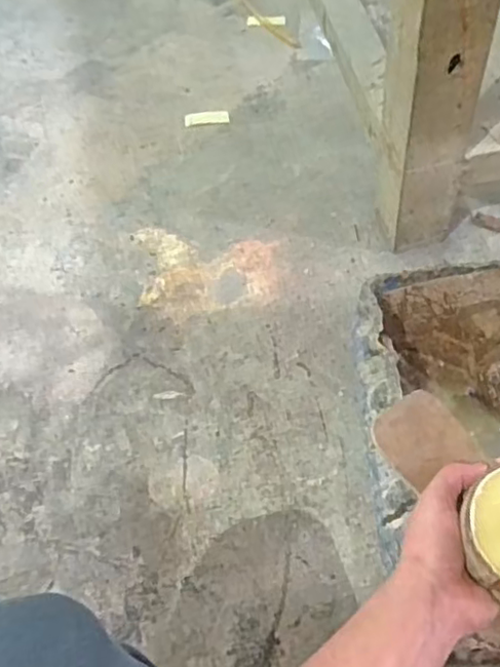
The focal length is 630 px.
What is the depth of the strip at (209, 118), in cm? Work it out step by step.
Opposite edges: (184, 120), (229, 116)
Actual size ≈ 7.1 cm
Size in the image = √((229 − 184)² + (120 − 116)²) = 45 px
Depth = focal length × actual size / size in the image = 630 × 7.1 / 45 = 99.4 cm
